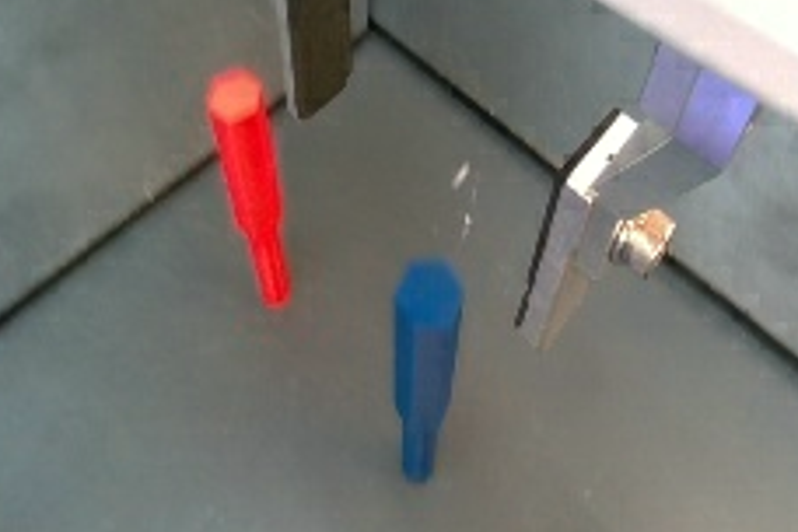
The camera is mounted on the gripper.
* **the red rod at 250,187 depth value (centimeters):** 23.6
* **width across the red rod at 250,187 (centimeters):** 2.1
